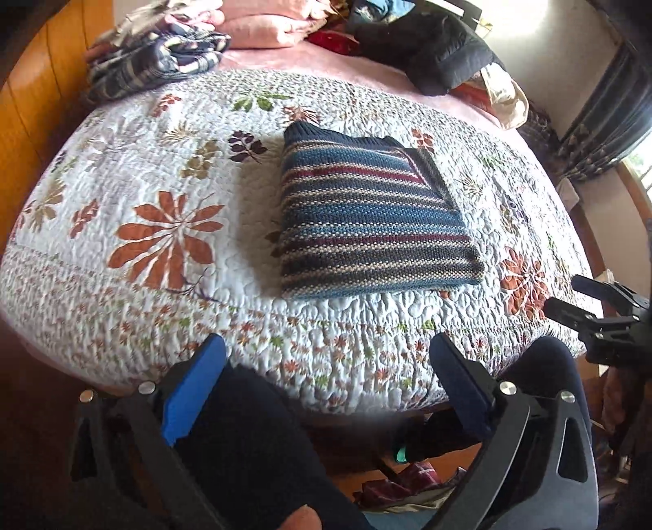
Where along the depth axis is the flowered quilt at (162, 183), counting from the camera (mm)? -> 301 mm.
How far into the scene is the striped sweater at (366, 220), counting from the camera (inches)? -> 10.5 in.
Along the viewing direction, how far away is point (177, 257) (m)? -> 0.257 m.
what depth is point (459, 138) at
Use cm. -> 51.2 cm.
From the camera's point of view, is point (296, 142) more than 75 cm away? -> No.
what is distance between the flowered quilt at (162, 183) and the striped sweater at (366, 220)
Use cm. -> 30.1 cm.
